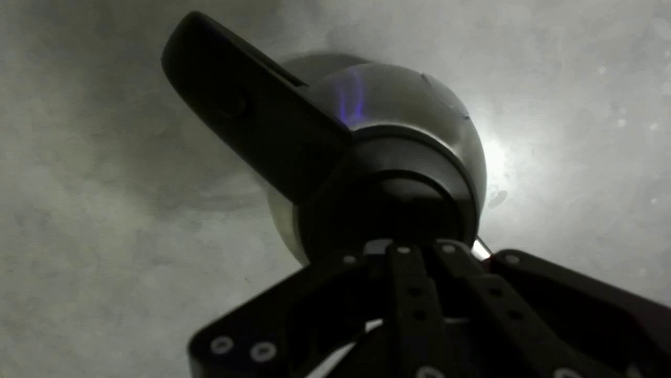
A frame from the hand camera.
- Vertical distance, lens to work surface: 39.2 centimeters
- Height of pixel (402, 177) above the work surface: 22.9 centimeters
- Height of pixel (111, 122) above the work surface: 0.0 centimeters
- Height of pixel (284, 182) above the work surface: 22.4 centimeters
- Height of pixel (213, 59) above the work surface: 21.8 centimeters
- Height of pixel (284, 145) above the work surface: 22.3 centimeters
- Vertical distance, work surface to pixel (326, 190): 22.8 centimeters
